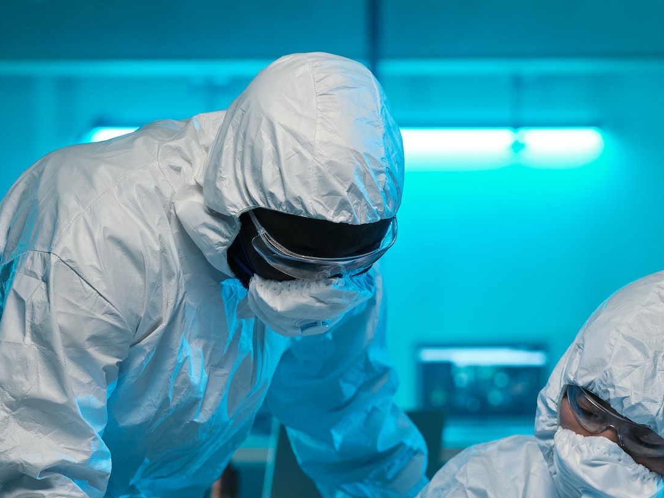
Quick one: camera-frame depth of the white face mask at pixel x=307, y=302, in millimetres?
about 1471 mm
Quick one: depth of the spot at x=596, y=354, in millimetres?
about 1458 mm
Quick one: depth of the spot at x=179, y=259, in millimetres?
about 1535 mm
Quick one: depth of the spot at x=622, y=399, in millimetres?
about 1428 mm
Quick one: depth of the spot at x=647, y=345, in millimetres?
about 1437 mm
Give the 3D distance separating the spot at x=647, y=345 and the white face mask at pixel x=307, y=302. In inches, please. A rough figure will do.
about 13 in
